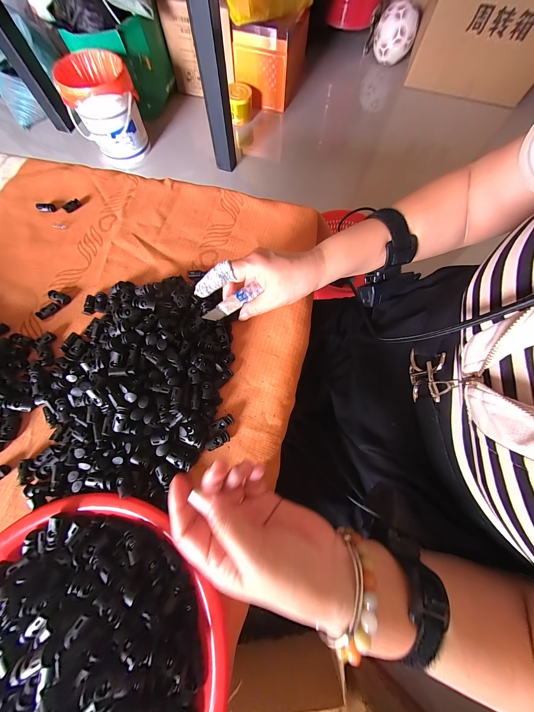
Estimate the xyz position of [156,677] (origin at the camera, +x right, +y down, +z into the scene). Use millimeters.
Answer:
(-86, 250, 179)

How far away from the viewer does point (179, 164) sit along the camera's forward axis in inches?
50.45

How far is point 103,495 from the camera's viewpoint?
0.748 ft

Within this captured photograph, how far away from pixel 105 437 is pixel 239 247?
0.981ft

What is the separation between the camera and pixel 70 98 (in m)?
0.867

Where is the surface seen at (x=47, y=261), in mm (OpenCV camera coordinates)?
(-326, -140, 342)

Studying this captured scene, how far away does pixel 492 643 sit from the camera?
0.534 feet

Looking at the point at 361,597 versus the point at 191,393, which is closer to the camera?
the point at 361,597

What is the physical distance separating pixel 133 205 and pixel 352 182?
6.068 ft

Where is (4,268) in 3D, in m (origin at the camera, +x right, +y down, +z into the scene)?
(-0.386, -0.129, 0.339)

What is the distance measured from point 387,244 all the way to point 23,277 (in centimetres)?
49.7

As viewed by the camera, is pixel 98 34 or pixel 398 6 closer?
pixel 98 34

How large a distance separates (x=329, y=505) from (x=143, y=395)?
0.832 feet

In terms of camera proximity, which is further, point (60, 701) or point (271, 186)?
point (271, 186)

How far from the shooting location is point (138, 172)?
45.37 inches

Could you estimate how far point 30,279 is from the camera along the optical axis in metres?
0.334

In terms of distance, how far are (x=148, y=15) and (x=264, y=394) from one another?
1.626m

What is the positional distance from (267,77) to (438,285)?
5.017ft

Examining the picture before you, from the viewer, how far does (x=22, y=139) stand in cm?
136.0

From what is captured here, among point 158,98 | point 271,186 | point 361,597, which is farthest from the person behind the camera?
point 271,186

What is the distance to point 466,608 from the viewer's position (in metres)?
0.175

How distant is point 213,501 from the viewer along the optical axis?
0.562ft

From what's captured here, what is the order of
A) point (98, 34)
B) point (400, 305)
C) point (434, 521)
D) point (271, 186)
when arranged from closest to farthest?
point (434, 521), point (400, 305), point (98, 34), point (271, 186)
